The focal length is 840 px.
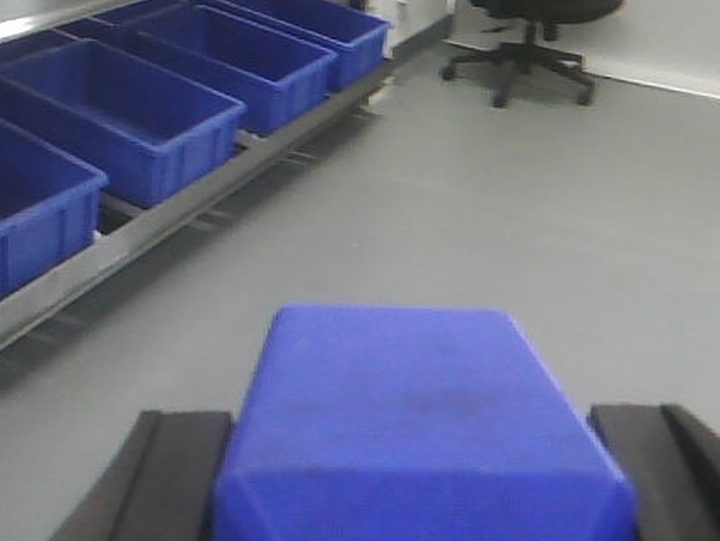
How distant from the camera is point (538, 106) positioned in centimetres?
316.7

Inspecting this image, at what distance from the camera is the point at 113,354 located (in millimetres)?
1768

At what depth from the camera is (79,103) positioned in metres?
2.121

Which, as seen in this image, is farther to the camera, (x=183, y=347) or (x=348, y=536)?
(x=183, y=347)

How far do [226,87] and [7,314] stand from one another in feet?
2.901

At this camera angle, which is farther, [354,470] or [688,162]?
[688,162]

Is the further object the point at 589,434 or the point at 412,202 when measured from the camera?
the point at 412,202

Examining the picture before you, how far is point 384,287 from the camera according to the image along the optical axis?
6.687 feet

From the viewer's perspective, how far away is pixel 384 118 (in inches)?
117.99

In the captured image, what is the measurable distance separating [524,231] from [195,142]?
935 mm

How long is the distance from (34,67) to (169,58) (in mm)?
352

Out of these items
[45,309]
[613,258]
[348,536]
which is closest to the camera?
[348,536]

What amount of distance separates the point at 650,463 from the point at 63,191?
5.210 ft

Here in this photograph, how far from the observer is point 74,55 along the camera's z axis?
6.750 ft

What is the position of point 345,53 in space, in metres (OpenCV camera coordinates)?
(-0.043, -0.640, 2.478)

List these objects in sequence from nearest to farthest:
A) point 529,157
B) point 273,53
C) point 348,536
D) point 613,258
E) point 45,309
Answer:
point 348,536 < point 45,309 < point 613,258 < point 273,53 < point 529,157

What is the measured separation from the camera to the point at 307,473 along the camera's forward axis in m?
0.085

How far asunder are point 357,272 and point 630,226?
0.825 meters

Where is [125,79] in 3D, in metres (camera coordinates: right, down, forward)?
(-0.567, -0.465, 2.080)

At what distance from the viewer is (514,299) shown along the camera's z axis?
2006mm

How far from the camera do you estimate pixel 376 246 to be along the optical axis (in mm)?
2207

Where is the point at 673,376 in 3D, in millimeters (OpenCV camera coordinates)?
(663, 224, 1772)
